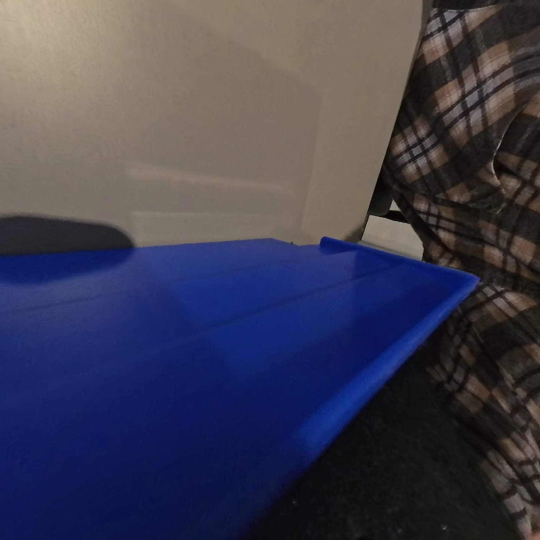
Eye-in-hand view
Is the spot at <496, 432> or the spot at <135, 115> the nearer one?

the spot at <135, 115>

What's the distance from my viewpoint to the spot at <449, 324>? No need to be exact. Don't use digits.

twenty-five centimetres

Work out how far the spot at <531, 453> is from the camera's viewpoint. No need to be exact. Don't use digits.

nineteen centimetres

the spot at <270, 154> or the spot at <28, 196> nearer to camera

the spot at <28, 196>

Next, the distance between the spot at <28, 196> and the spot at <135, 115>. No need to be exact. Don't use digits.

five centimetres

